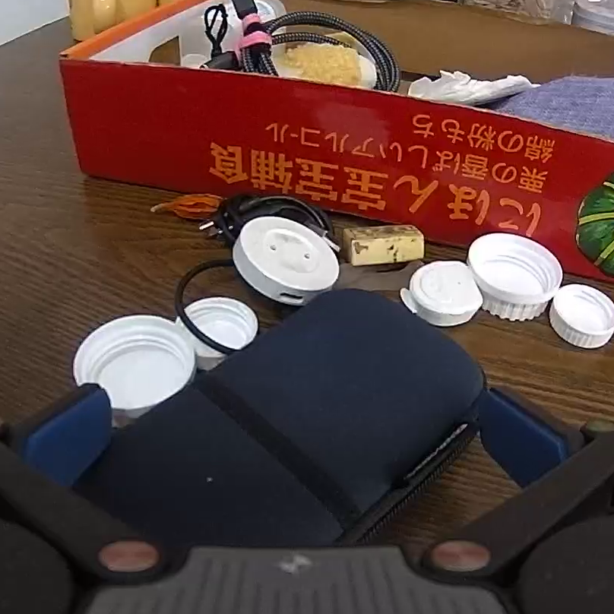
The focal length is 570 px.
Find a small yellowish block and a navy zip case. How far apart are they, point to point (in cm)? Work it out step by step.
Small yellowish block: at (384, 245), depth ≈ 23.3 cm
Navy zip case: at (297, 408), depth ≈ 15.0 cm
Gap across the image ≈ 5.9 cm
Depth gap = 23.3 - 15.0 = 8.3 cm
Straight-line distance = sqrt(gap across the image^2 + depth gap^2) = sqrt(5.9^2 + 8.3^2) = 10.2 cm
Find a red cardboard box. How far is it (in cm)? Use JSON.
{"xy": [371, 156], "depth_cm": 23.9}
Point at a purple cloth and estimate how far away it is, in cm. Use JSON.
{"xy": [586, 107], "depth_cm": 26.1}
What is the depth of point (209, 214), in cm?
26.4
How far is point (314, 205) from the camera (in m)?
0.266
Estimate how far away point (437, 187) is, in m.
0.239
